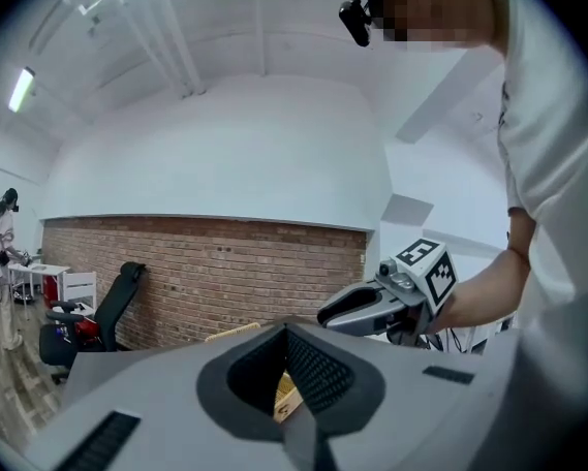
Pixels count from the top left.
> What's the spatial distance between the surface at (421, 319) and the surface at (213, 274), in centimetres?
about 119.5 cm
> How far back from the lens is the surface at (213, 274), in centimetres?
about 105.2 cm
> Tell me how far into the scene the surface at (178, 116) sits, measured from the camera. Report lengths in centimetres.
about 108.0 cm
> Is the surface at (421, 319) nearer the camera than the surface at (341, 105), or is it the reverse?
the surface at (421, 319)
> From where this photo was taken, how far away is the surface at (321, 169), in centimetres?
about 109.0 cm
